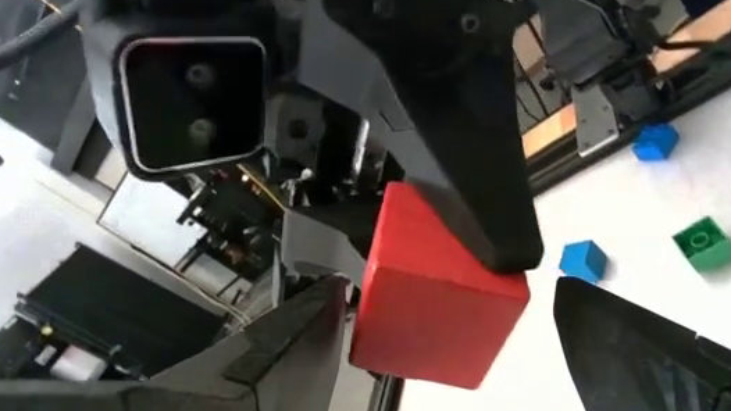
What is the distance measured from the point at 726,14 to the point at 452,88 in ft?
1.903

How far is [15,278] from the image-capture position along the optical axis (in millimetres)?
3380

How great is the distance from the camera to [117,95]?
0.134 m

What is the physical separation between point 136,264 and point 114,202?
55.5 cm

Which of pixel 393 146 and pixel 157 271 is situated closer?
pixel 393 146

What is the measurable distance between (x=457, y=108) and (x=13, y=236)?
424.1cm

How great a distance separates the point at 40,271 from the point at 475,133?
418.9 centimetres

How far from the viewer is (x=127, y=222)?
398.4cm

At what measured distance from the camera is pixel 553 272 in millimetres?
463

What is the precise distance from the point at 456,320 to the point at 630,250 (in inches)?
15.61

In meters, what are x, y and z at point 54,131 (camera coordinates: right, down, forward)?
(-2.218, -0.529, 3.397)

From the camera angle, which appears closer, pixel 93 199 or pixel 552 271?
pixel 552 271

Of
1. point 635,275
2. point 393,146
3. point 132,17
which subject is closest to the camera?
point 393,146

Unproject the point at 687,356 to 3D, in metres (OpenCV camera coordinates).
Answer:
(0.048, 0.022, 0.062)

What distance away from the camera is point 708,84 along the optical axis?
43.8 cm

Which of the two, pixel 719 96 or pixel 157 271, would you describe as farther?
pixel 157 271

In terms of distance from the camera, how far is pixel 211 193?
2573 millimetres

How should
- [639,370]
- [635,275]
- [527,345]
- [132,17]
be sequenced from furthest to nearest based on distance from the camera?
[527,345] → [635,275] → [132,17] → [639,370]

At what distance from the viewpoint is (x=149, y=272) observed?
3986mm

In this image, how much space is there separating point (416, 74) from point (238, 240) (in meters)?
2.712

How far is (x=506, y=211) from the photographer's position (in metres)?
0.088

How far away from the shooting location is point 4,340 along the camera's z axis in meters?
2.920

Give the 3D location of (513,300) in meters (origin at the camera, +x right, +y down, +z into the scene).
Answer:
(0.026, 0.017, 0.077)
